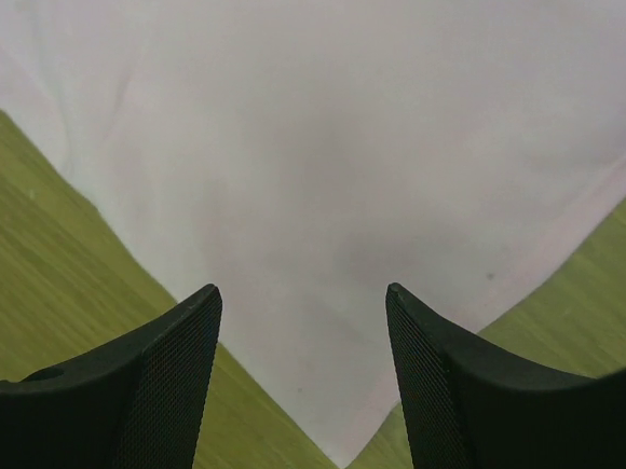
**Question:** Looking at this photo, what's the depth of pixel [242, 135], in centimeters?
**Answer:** 22.6cm.

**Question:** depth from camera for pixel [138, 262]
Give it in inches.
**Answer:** 9.9in.

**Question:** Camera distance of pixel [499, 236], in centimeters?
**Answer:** 20.7cm.

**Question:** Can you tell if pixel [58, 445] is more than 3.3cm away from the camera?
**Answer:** Yes.

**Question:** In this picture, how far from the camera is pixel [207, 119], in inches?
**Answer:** 9.0in.

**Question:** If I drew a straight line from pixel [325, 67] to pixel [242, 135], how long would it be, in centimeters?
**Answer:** 5.5cm.

